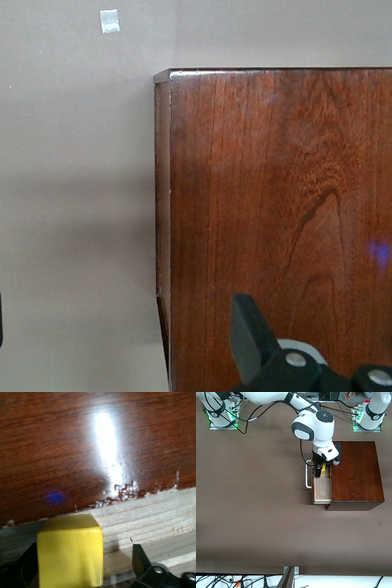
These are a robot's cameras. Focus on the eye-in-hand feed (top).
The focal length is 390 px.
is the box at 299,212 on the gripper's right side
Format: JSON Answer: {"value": true}
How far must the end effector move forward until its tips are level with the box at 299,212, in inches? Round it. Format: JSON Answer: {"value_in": 8}
